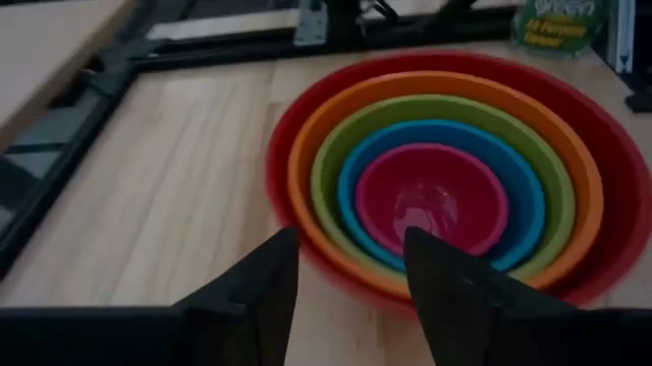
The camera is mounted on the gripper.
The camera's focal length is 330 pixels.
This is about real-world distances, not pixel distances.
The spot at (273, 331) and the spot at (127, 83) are 61.3 cm apart.
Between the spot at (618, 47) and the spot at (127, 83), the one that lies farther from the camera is the spot at (127, 83).
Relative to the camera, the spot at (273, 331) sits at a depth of 7.1 cm.
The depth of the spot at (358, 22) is 51.2 cm.
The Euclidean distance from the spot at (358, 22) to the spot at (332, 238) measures 41.2 cm.
